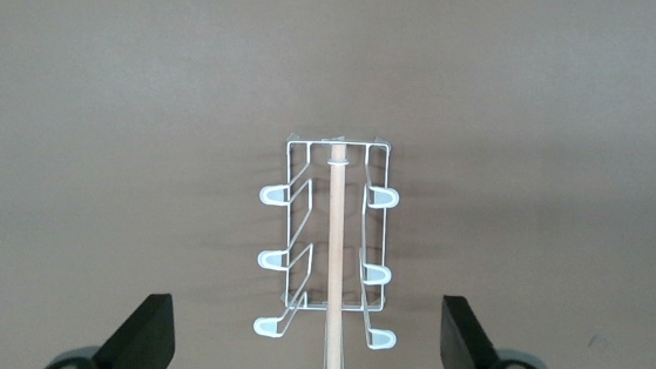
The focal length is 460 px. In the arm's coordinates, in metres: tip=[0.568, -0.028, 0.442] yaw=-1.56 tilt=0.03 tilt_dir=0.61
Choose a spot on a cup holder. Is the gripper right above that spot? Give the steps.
Cup holder: pixel (377, 274)
Where the gripper would land: (329, 197)
Error right in the picture ~ 0.046 m
Error up in the picture ~ -0.082 m
Picture right, in the arm's axes = (cos(yaw), sin(yaw)) = (cos(-1.56), sin(-1.56)) = (0.011, -1.000)
Picture up, in the arm's axes = (-sin(yaw), cos(yaw)) = (1.000, 0.011)
Move = error right * picture right + error up * picture up = 0.046 * (0.011, -1.000) + (-0.082) * (1.000, 0.011) = (-0.081, -0.047) m
Goal = tip + move = (0.568, -0.028) + (-0.081, -0.047) = (0.487, -0.075) m
Length of the move = sqrt((-0.081)**2 + (-0.047)**2) = 0.094 m
Lined up (within 0.02 m)? 0.094 >= 0.02, so no
